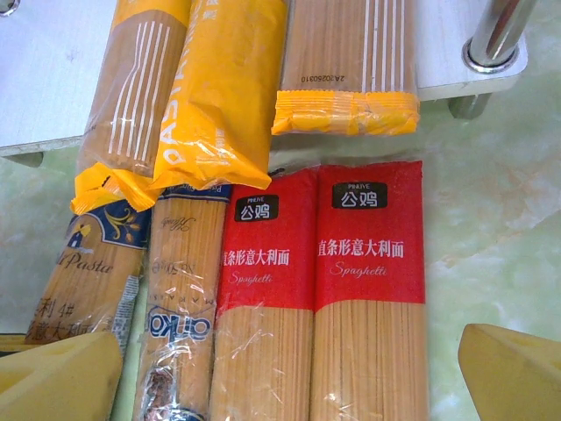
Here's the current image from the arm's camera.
### If this photo were flipped horizontally, which side of the red packs at <368, 289> would the shelf leg at <495, 30> appear on, right or left?
Options: right | left
left

### From the camera's view, the red packs at <368, 289> is on which side of the shelf leg at <495, 30>: right or left?
Options: right | left
left

